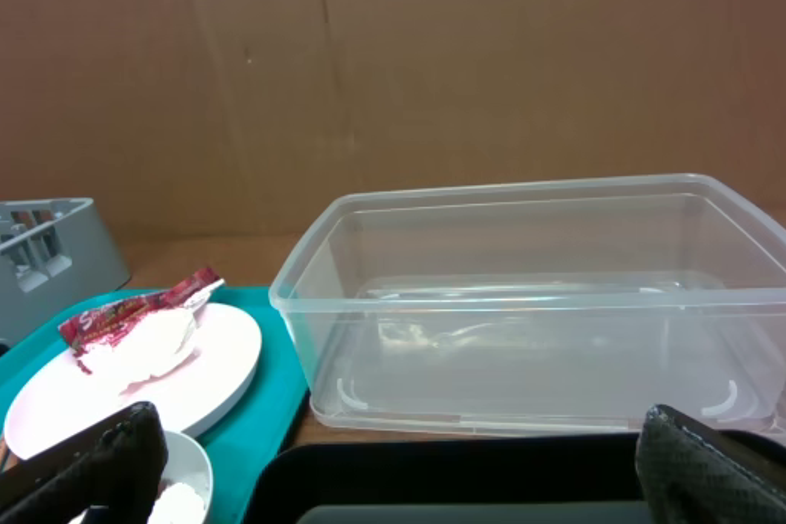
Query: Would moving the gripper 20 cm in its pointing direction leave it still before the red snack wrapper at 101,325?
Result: yes
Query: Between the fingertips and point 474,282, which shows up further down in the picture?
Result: the fingertips
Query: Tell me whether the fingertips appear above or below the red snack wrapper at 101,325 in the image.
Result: below
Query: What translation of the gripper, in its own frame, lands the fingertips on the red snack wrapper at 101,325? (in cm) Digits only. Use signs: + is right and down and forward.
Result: (-25.8, 16.7, 28.7)
